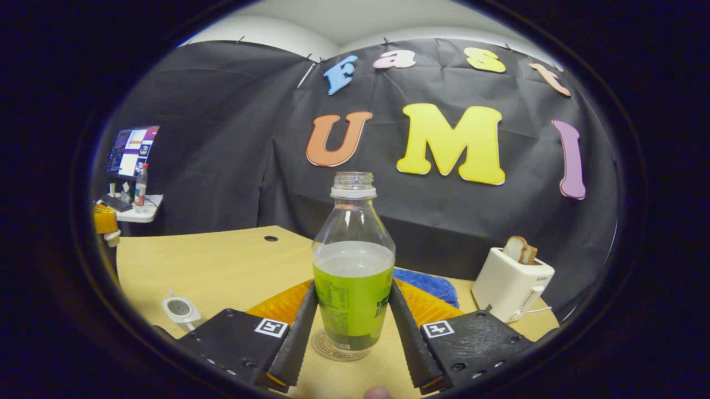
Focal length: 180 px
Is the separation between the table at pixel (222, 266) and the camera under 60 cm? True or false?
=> True.
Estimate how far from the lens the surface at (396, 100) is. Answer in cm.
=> 56.9 cm.
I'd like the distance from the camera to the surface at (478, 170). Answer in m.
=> 0.405 m.
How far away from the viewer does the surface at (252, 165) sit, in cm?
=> 87.4 cm.
